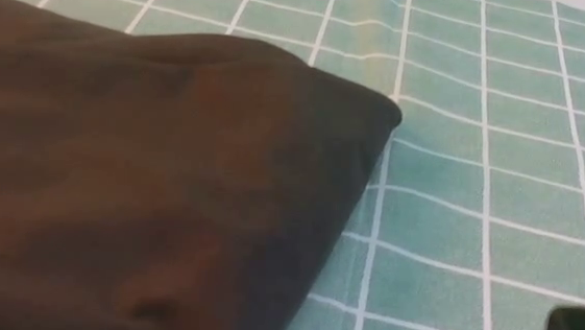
The spot at (326,240) lies at roughly 14 inches from the camera.
Along the camera's viewing axis, the spot at (383,296) is 14 inches out.
The depth of the spot at (162,315) is 12 inches.
From where the picture was taken, the spot at (181,165) is about 14 inches away.
In the depth comparison of the spot at (123,119) and the spot at (171,275), the closer one is the spot at (171,275).
